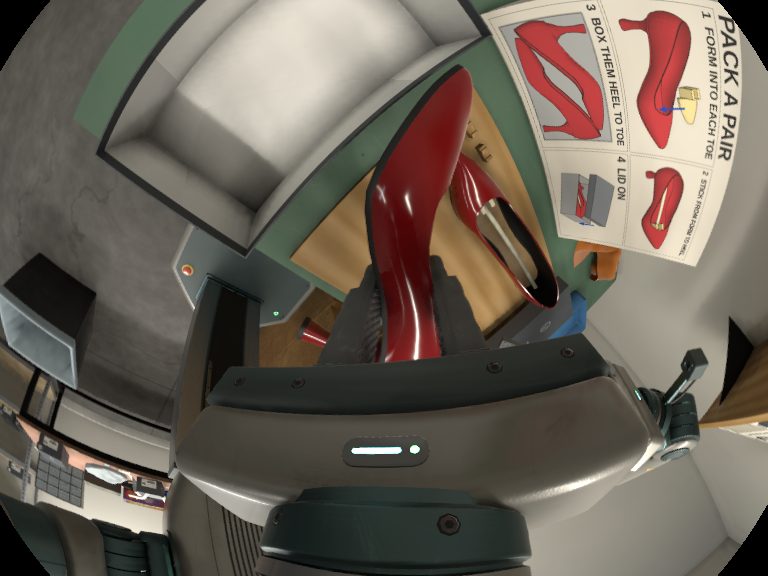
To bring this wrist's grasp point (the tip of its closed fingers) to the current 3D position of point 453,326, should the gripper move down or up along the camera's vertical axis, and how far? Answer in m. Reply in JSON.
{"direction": "down", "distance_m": 0.028}

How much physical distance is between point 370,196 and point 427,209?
2.9 cm

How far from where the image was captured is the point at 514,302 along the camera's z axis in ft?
1.73

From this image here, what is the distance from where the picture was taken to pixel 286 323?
3.999 ft

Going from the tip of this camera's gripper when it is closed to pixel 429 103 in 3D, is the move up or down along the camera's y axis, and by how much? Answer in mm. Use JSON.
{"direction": "up", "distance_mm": 82}

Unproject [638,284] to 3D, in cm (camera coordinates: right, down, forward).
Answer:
(90.3, -1.2, 63.4)

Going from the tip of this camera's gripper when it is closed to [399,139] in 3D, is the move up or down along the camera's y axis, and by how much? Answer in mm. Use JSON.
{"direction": "up", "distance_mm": 60}

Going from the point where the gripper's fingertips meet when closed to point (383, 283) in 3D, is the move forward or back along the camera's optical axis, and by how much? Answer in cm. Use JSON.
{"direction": "back", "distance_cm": 5.1}

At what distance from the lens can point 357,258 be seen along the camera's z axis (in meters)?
0.33

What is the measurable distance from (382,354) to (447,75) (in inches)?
7.00

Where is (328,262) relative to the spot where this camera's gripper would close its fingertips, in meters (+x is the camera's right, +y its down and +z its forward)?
(-0.085, -0.020, 0.115)

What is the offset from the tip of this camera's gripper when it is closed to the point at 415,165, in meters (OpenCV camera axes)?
(-0.002, -0.048, -0.089)

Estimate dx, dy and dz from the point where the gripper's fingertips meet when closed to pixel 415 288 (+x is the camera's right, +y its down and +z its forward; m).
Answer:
(0.001, 0.012, -0.060)

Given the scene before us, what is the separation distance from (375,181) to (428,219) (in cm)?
3.3

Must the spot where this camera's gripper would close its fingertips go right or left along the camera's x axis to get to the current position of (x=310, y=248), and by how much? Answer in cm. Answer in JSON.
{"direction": "left", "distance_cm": 10.3}

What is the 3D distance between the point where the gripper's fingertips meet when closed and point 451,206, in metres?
0.17

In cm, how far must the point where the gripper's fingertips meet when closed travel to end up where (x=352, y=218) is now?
12.4

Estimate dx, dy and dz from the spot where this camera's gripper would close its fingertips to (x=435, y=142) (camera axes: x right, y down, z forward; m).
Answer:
(0.009, -0.060, -0.091)

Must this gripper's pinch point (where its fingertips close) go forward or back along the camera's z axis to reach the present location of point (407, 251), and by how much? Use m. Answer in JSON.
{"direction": "back", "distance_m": 0.069}

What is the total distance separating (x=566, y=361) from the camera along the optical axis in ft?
0.20
